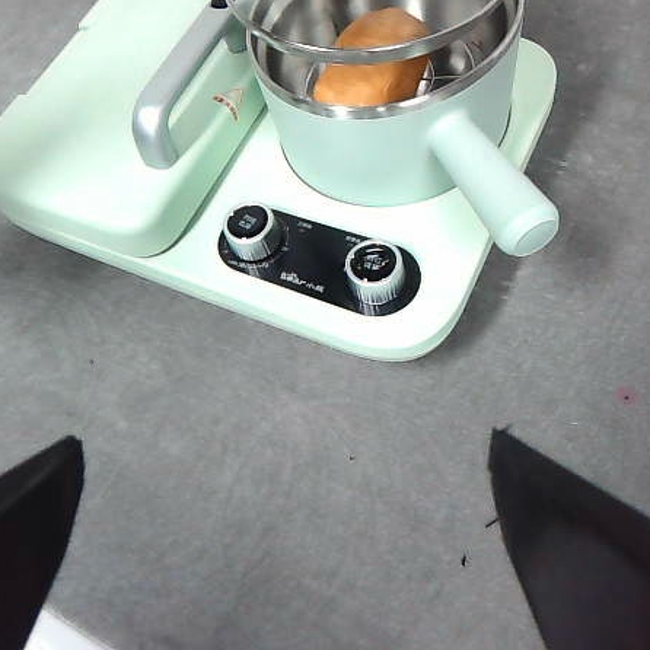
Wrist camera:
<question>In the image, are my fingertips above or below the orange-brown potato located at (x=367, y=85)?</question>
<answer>below</answer>
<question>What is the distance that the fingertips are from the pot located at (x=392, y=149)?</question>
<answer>27 cm</answer>
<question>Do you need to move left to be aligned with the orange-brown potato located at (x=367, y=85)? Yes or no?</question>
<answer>no</answer>
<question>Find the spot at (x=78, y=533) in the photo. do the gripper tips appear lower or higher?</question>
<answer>higher</answer>
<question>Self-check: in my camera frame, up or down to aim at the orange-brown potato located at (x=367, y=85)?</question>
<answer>up</answer>
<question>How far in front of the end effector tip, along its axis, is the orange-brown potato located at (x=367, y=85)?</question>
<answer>27 cm</answer>
